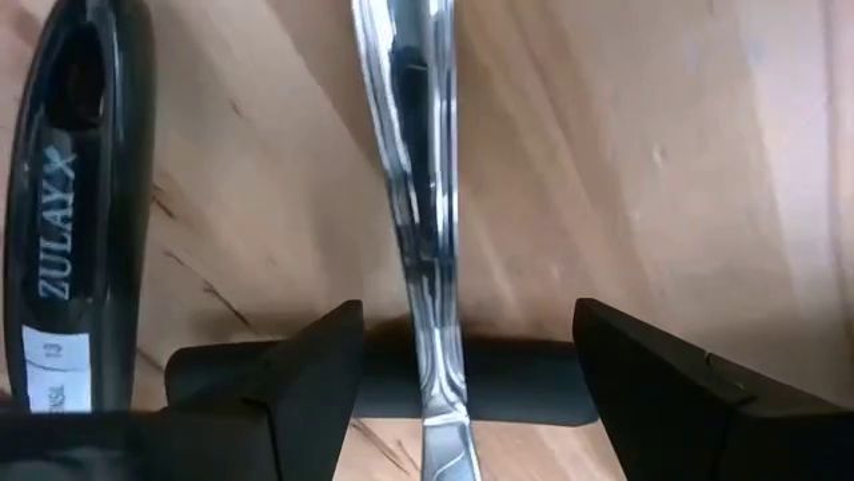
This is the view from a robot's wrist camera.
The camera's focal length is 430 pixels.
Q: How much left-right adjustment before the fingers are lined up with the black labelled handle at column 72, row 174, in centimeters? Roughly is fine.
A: 8 centimeters to the left
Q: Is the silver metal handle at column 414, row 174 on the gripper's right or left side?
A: Left
